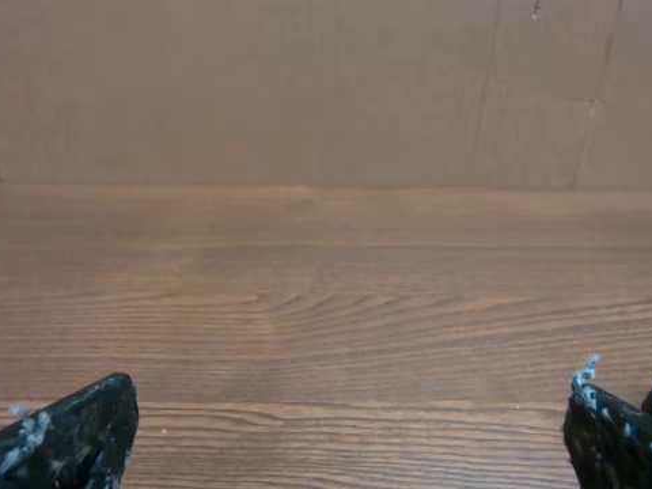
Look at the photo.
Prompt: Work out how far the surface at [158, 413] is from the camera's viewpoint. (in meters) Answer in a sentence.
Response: The surface at [158, 413] sits about 0.299 meters away.

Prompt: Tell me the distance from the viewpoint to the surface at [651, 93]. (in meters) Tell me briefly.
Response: About 0.534 meters.

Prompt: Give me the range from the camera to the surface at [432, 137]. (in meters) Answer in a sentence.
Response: Its depth is about 0.582 meters.

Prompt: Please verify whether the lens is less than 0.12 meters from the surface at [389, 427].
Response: No

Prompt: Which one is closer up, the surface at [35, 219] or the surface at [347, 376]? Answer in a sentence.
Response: It's the surface at [347, 376].

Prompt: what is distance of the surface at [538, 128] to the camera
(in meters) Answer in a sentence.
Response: It's roughly 0.566 meters from the lens.

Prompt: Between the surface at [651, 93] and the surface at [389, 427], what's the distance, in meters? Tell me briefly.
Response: 0.552 meters

